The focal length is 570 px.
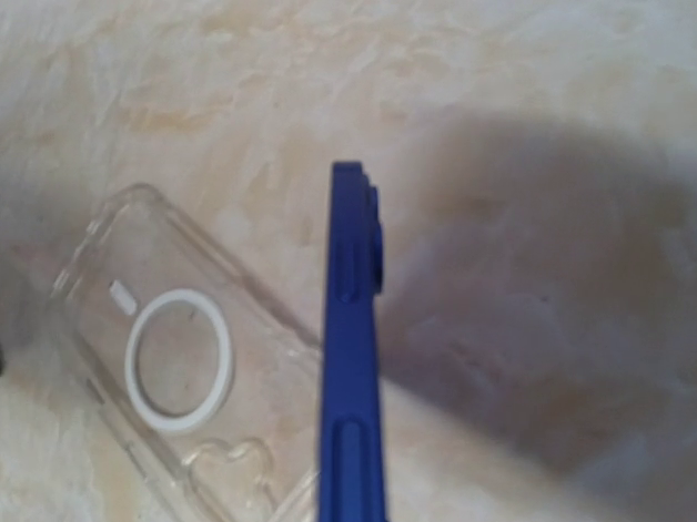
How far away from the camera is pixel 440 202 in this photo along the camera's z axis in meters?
0.18

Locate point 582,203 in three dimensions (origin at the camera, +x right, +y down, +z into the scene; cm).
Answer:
(6.9, -1.7, 15.9)

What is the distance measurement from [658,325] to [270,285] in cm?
12.6

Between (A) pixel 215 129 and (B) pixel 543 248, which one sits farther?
(A) pixel 215 129

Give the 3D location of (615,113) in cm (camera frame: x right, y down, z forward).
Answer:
(8.1, -4.5, 16.0)

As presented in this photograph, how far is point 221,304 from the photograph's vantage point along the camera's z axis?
0.21m

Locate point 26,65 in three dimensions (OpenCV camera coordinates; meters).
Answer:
(-0.207, -0.126, 0.322)

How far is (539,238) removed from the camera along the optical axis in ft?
0.53

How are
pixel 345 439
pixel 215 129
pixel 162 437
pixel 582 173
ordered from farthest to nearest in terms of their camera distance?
pixel 215 129 > pixel 162 437 > pixel 582 173 > pixel 345 439

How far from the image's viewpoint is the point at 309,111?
21.0 cm

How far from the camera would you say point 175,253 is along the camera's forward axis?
22.4 cm

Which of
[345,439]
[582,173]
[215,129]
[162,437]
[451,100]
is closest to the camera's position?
[345,439]

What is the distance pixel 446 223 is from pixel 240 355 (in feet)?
0.28

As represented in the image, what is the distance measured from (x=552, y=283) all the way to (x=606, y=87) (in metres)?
0.06

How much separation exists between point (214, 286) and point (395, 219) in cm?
7.5

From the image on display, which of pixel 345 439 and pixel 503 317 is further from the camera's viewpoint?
pixel 503 317

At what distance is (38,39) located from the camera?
0.32 meters

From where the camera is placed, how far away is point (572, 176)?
16.2 cm

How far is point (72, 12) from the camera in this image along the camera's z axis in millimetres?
311

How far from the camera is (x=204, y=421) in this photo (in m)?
0.20

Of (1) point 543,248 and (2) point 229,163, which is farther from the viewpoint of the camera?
(2) point 229,163

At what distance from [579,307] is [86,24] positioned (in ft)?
1.00

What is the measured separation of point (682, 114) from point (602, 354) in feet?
0.24
